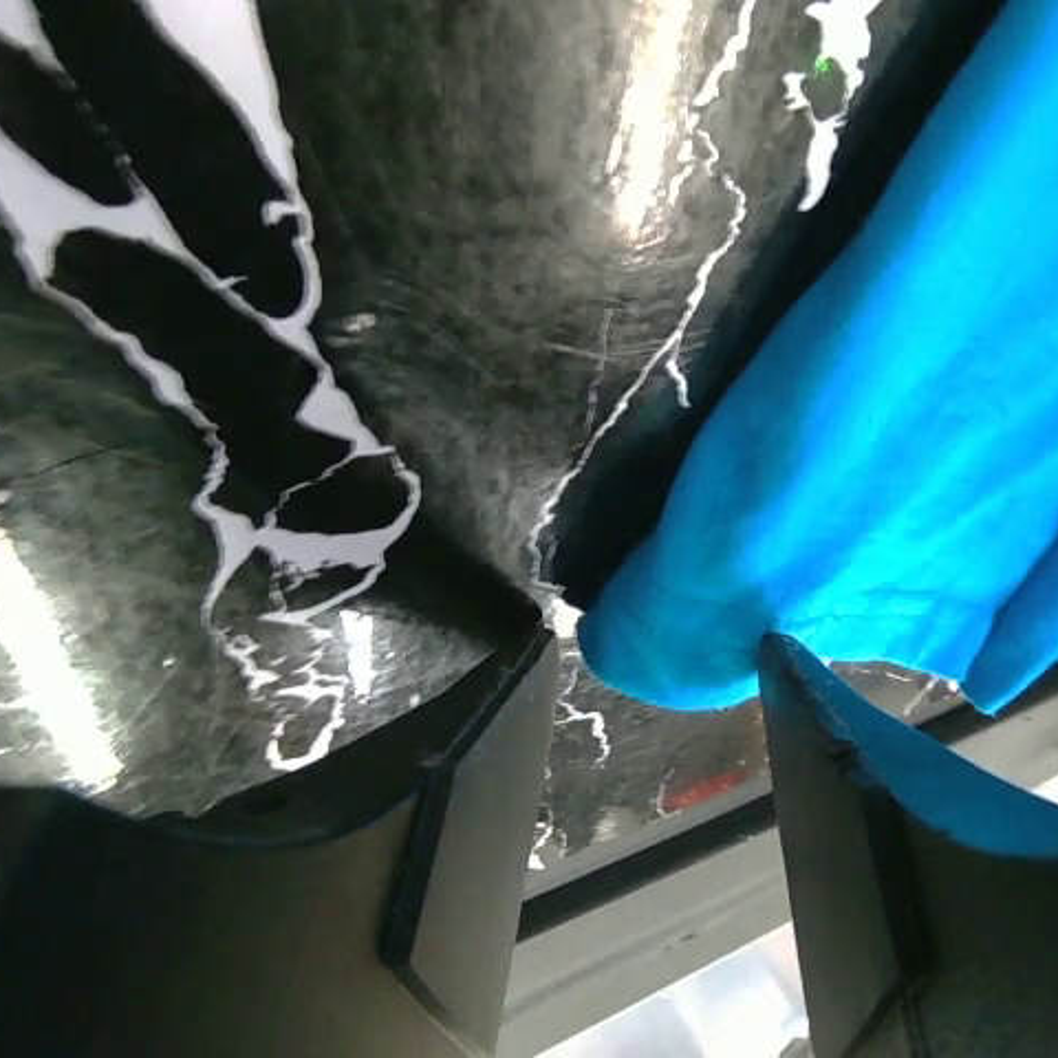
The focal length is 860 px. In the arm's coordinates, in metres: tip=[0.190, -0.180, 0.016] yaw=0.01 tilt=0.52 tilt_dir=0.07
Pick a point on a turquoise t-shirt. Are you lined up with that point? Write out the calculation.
Turquoise t-shirt: at (988, 397)
Going straight down, the gripper lands at: (649, 648)
Error right in the image ≈ 0.067 m
Error up in the image ≈ 0.029 m
Image right, in the arm's axes = (cos(yaw), sin(yaw)) = (cos(0.01), sin(0.01)) = (1.000, 0.010)
Image up, in the arm's axes = (-sin(yaw), cos(yaw)) = (-0.010, 1.000)
Move = error right × image right + error up × image up = 0.067 × (1.000, 0.010) + 0.029 × (-0.010, 1.000) = (0.067, 0.030) m
New position = tip + move = (0.190, -0.180) + (0.067, 0.030) = (0.257, -0.150) m
Length of the move = √(0.067² + 0.030²) = 0.073 m
Lined up (within 0.02 m)? 0.073 ≥ 0.02, so no
